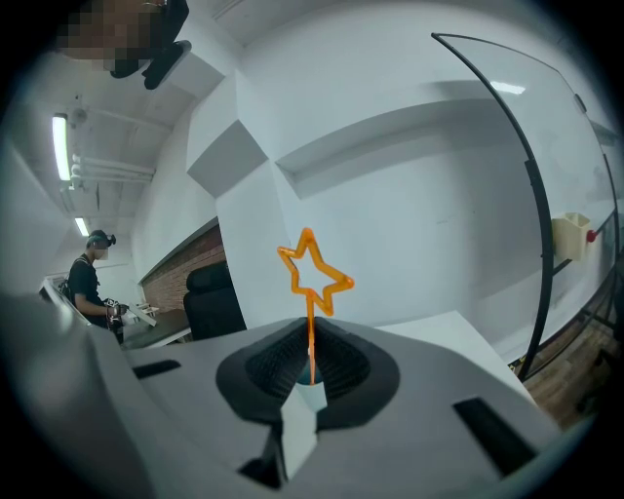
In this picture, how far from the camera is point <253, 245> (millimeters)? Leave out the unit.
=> 612
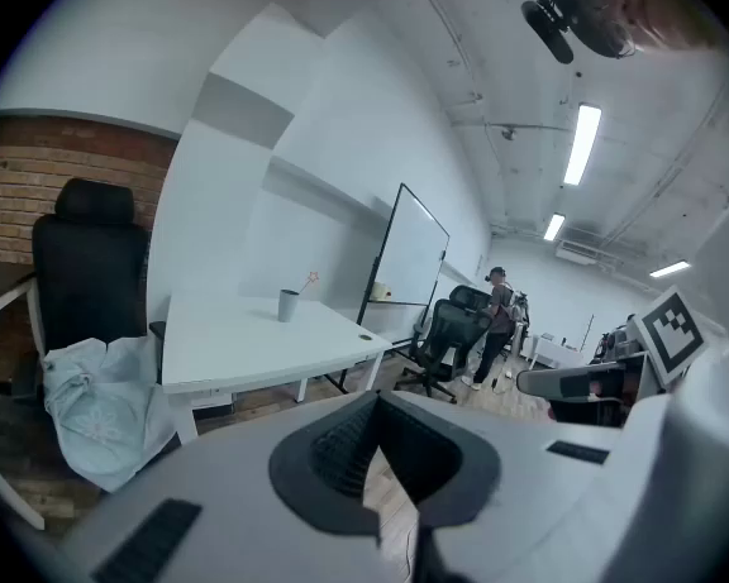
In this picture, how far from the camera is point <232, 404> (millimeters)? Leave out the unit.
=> 910
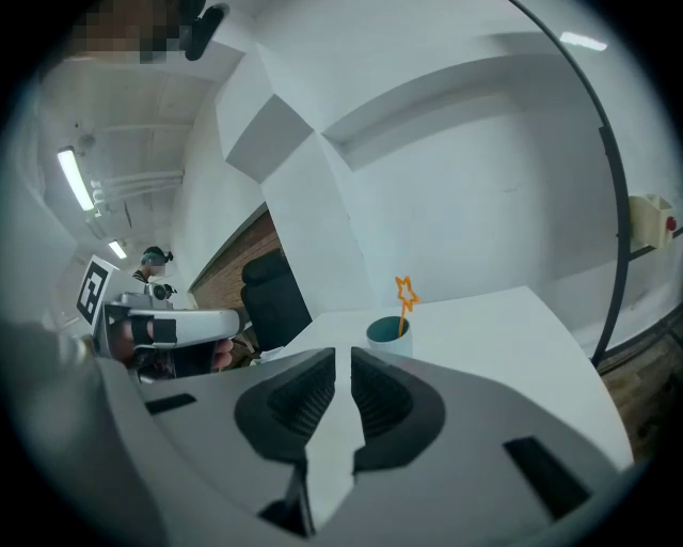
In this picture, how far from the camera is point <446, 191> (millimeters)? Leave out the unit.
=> 501
